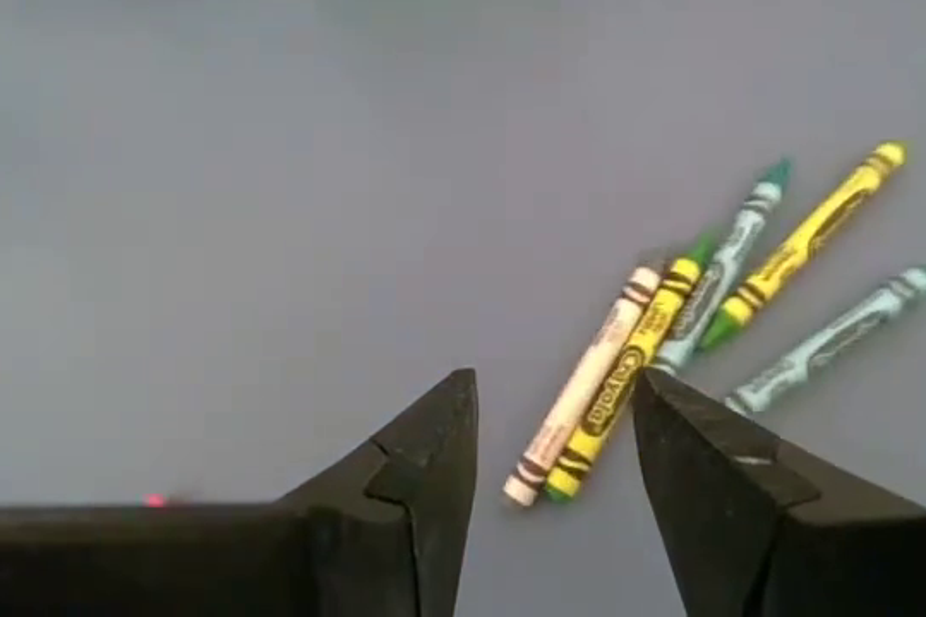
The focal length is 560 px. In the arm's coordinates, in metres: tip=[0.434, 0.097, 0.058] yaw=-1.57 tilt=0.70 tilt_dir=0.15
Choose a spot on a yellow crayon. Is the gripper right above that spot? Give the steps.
Yellow crayon: at (577, 460)
Where the gripper would land: (565, 430)
Gap right in the picture ≈ 0.003 m
Gap up in the picture ≈ -0.008 m
Picture right, in the arm's axes = (cos(yaw), sin(yaw)) = (cos(-1.57), sin(-1.57)) = (0.001, -1.000)
Picture up, in the arm's axes = (-sin(yaw), cos(yaw)) = (1.000, 0.001)
Move = gap right * picture right + gap up * picture up = 0.003 * (0.001, -1.000) + (-0.008) * (1.000, 0.001) = (-0.008, -0.003) m
New position = tip + move = (0.434, 0.097) + (-0.008, -0.003) = (0.426, 0.094) m
Distance to move = sqrt((-0.008)^2 + (-0.003)^2) = 0.009 m
Lined up (within 0.02 m)? 0.009 < 0.02, so yes
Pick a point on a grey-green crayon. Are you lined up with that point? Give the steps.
Grey-green crayon: at (911, 285)
Where the gripper would land: (565, 430)
Gap right in the picture ≈ 0.102 m
Gap up in the picture ≈ 0.041 m
Picture right, in the arm's axes = (cos(yaw), sin(yaw)) = (cos(-1.57), sin(-1.57)) = (0.001, -1.000)
Picture up, in the arm's axes = (-sin(yaw), cos(yaw)) = (1.000, 0.001)
Move = gap right * picture right + gap up * picture up = 0.102 * (0.001, -1.000) + 0.041 * (1.000, 0.001) = (0.041, -0.102) m
New position = tip + move = (0.434, 0.097) + (0.041, -0.102) = (0.475, -0.005) m
Distance to move = sqrt(0.041^2 + (-0.102)^2) = 0.110 m
Lined up (within 0.02 m)? 0.110 >= 0.02, so no
